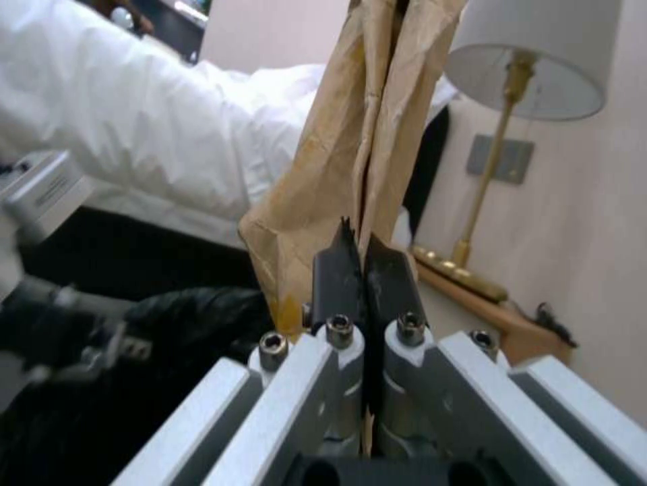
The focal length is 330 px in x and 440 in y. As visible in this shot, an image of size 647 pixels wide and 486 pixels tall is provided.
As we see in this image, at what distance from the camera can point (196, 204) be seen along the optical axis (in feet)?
2.081

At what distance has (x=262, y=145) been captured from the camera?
2.167 feet

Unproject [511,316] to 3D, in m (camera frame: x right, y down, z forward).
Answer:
(0.364, 0.104, 0.631)

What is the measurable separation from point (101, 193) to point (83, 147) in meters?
0.062

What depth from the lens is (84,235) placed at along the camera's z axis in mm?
578

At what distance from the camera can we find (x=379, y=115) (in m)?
0.132

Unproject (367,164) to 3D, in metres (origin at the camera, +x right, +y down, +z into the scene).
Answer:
(0.018, -0.024, 0.133)

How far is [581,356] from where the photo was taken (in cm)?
71.3

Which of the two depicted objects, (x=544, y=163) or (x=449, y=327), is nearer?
(x=449, y=327)

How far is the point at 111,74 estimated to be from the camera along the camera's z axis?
54.2 centimetres

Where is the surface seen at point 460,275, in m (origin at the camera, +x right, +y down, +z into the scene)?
(0.276, 0.047, 0.661)

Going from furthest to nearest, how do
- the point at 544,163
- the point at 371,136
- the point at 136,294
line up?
the point at 544,163, the point at 136,294, the point at 371,136

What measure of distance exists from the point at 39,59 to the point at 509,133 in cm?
105.1

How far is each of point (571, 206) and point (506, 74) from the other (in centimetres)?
29.0

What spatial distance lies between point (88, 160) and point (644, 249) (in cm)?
105.3

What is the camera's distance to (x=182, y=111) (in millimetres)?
609

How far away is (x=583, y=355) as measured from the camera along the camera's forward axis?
2.331ft

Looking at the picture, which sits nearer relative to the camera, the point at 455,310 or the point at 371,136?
the point at 371,136

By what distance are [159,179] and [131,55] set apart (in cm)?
16.6

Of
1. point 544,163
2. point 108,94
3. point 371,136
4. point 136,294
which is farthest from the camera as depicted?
point 544,163

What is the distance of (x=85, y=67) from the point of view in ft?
1.711

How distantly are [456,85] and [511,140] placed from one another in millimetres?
239

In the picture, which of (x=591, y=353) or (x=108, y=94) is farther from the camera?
(x=591, y=353)
